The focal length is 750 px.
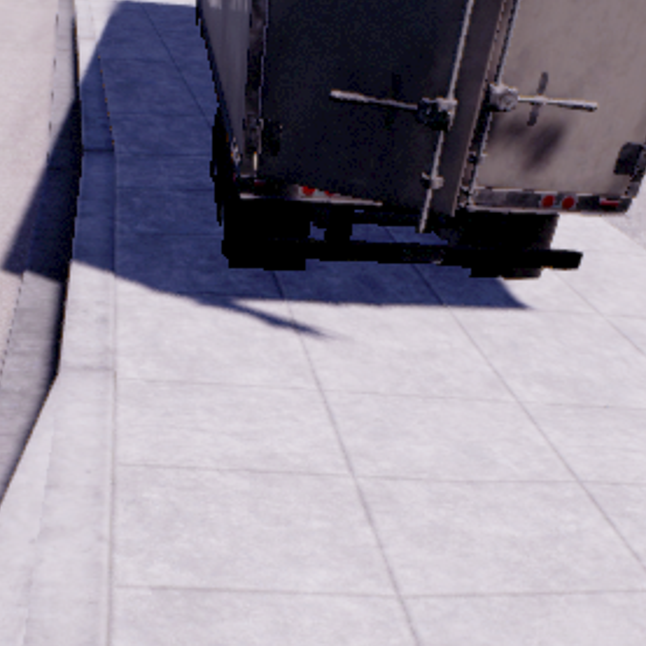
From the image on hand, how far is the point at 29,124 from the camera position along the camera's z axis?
9886mm

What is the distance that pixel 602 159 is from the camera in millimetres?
5273

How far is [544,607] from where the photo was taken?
3232 millimetres

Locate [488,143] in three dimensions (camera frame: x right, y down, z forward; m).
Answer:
(1.04, -1.11, 5.10)

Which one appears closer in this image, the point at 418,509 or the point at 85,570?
the point at 85,570

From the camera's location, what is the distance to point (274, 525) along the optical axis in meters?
3.46

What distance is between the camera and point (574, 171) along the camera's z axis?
529 centimetres

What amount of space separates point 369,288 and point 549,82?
189cm

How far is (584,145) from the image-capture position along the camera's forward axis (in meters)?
5.21

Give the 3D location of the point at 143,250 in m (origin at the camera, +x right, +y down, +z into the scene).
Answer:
(-1.48, -0.55, 6.12)

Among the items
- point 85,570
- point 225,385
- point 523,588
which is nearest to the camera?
point 85,570

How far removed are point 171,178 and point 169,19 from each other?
1091 cm

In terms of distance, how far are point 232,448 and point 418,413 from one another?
1.20 m

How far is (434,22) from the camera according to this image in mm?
4236

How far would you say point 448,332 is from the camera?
217 inches

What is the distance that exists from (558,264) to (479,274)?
2.76 feet

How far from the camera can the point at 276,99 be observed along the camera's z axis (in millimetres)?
4667

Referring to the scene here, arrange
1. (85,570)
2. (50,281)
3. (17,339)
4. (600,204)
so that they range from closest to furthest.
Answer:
(85,570) → (17,339) → (600,204) → (50,281)

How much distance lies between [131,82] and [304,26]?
25.4ft

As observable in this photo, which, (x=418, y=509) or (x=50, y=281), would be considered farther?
(x=50, y=281)

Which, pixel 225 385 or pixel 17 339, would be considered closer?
pixel 225 385

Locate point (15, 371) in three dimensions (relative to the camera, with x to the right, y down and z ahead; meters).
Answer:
(-1.99, 0.33, 4.67)

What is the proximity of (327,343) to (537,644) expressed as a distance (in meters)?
2.55
